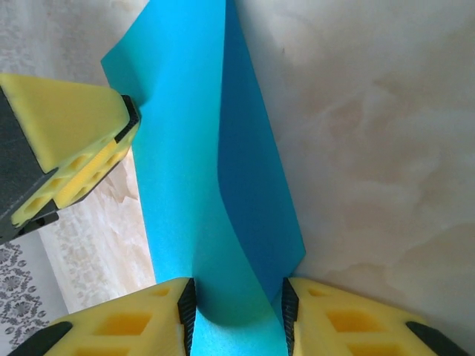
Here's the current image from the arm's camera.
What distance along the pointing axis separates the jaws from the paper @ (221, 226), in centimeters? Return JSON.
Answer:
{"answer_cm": 1.5}
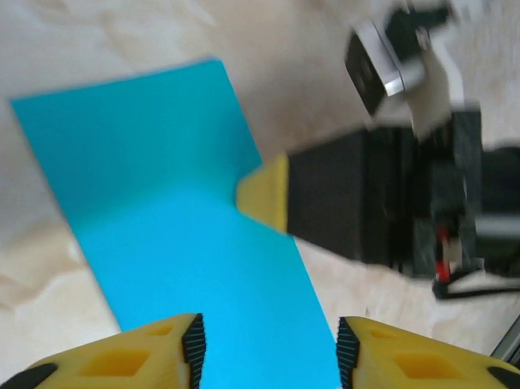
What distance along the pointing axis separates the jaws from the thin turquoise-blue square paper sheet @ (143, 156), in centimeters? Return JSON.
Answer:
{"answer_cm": 8.6}
